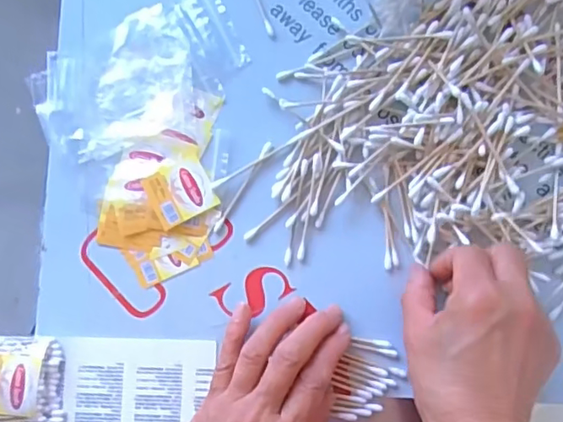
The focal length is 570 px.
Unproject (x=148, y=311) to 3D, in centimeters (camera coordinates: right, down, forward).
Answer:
(-9.0, 6.9, 38.2)

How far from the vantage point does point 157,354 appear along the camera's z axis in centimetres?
37.8

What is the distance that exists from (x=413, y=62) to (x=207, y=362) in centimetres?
24.1

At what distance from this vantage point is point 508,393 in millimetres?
282

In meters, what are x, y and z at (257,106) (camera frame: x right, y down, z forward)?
(-0.017, -0.072, 0.400)

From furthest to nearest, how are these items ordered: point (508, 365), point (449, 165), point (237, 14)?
point (237, 14)
point (449, 165)
point (508, 365)

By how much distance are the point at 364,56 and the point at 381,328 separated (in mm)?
185

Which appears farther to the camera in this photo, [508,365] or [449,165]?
[449,165]

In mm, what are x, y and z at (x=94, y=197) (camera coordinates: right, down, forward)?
(-130, -9, 396)

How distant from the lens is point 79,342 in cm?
38.2

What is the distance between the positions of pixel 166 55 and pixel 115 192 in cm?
10.4

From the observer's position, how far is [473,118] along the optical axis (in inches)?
14.42

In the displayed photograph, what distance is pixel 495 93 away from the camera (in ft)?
1.236

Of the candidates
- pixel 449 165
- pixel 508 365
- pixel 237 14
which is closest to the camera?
pixel 508 365

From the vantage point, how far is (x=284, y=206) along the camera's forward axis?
38.2cm

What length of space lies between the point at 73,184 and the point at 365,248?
0.679 ft

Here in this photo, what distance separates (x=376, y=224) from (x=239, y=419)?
15.3 centimetres

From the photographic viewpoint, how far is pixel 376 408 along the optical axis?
14.21 inches

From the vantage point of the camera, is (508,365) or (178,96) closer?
(508,365)

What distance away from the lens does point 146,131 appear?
0.401m

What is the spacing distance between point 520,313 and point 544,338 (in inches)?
0.93

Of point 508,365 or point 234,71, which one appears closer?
point 508,365

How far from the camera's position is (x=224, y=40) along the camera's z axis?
40.8 centimetres
